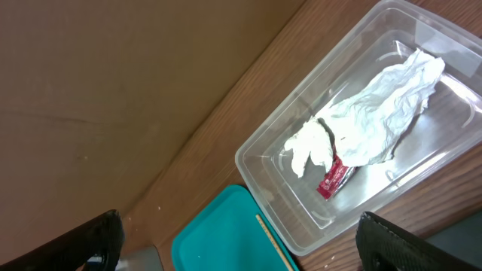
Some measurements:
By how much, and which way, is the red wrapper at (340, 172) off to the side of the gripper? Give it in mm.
155 right

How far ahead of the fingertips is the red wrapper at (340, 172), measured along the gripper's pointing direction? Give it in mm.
245

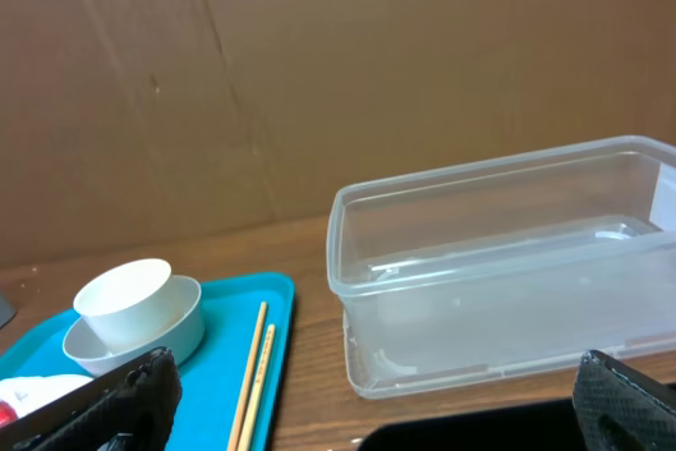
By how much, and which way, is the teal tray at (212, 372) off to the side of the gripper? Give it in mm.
146 left

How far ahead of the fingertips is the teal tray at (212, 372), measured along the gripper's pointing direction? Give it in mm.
205

